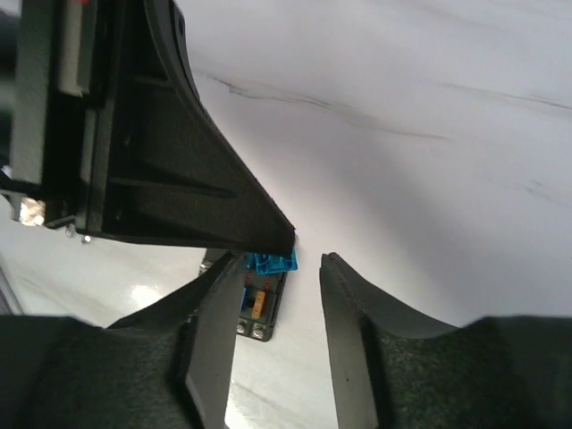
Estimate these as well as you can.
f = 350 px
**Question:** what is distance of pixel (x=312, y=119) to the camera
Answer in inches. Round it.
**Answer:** 12 inches

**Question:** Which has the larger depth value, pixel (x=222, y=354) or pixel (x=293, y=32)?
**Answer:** pixel (x=293, y=32)

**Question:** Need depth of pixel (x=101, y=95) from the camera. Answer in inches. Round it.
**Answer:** 5 inches

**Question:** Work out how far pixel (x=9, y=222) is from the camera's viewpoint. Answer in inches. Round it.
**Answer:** 13 inches

